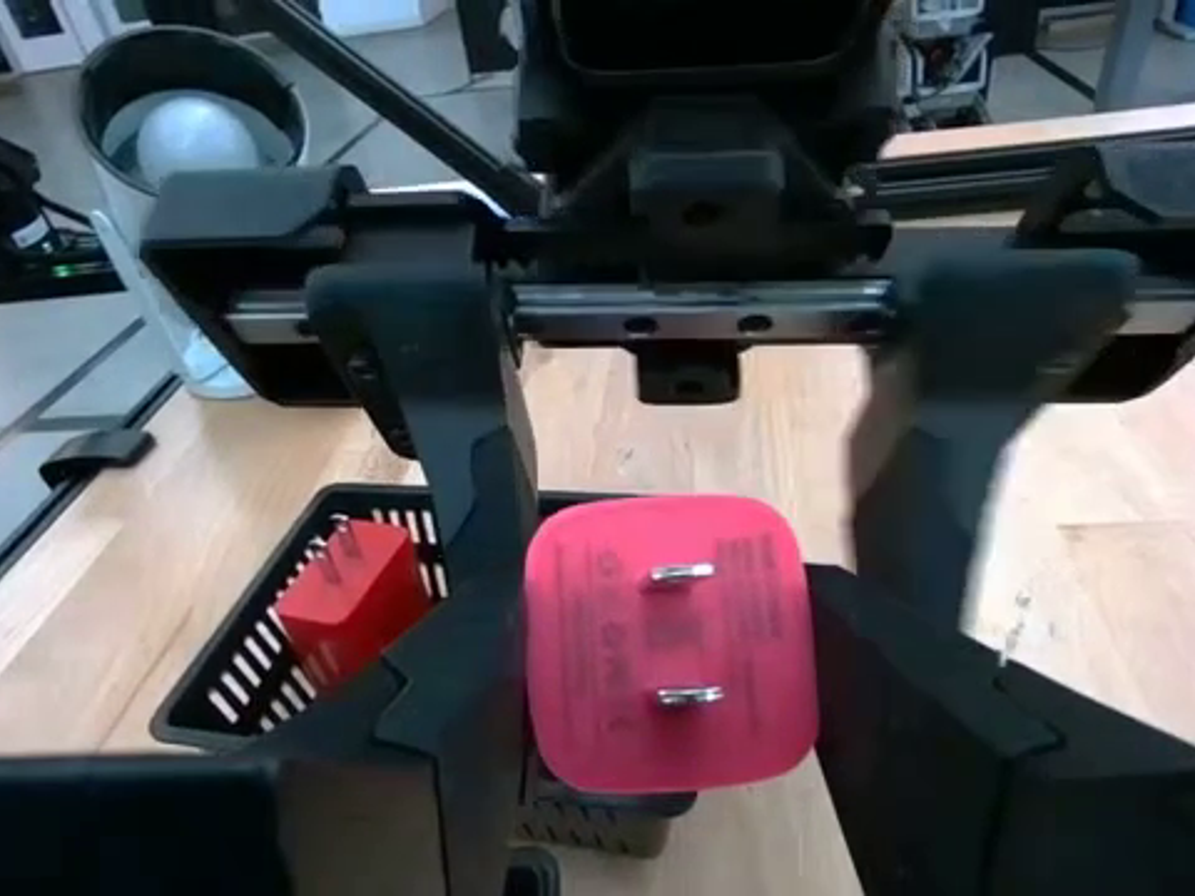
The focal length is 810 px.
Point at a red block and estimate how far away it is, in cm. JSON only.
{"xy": [354, 601], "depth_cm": 25.1}
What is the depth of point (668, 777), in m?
0.090
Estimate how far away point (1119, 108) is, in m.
2.160
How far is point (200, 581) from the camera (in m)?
0.350
